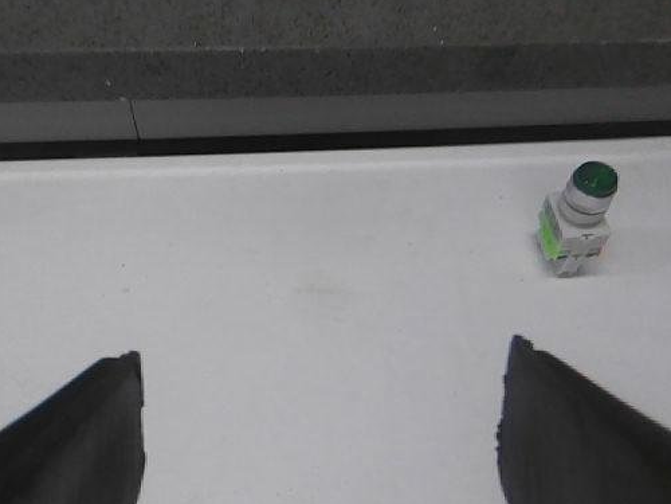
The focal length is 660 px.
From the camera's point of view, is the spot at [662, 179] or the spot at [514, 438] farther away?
spot at [662, 179]
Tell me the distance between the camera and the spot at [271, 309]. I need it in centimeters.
41.4
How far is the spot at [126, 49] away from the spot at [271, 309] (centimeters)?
18.5
